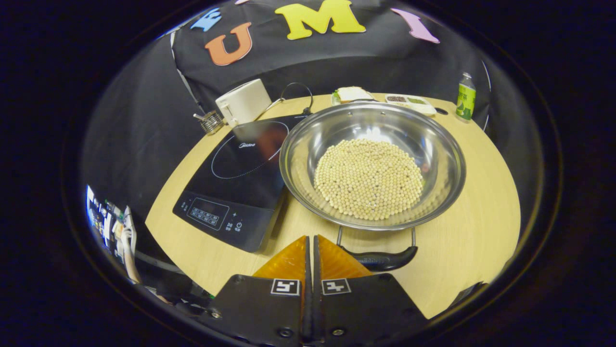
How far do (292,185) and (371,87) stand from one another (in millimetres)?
683

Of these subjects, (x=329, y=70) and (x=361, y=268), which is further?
(x=329, y=70)

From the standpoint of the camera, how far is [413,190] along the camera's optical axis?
20.3 cm

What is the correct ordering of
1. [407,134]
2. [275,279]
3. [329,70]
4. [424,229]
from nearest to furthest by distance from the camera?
[275,279]
[424,229]
[407,134]
[329,70]

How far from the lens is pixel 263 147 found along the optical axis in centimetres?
31.2

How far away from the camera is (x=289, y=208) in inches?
10.16

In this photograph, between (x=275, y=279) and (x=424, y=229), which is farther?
(x=424, y=229)

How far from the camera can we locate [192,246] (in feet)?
0.779

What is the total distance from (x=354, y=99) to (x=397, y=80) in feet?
1.201

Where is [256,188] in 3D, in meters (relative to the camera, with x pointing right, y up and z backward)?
(-0.085, -0.020, -0.239)

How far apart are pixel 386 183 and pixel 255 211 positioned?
0.206m

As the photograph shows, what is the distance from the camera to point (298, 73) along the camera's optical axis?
0.573 meters

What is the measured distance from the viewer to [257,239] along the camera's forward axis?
17.7 cm

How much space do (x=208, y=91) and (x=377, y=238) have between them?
3.638 feet

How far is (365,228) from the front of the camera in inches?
5.45

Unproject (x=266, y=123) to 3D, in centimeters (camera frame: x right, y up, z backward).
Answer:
(-11.6, 16.7, -38.8)

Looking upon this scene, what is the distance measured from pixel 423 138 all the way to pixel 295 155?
24.7 cm

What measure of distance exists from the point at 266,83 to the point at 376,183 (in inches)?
29.66

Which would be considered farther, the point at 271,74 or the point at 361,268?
the point at 271,74

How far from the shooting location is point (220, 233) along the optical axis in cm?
19.0

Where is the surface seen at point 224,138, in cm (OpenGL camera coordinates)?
(-25.4, 13.1, -40.4)

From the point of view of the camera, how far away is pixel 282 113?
541 millimetres

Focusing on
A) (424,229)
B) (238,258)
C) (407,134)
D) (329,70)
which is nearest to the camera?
(424,229)
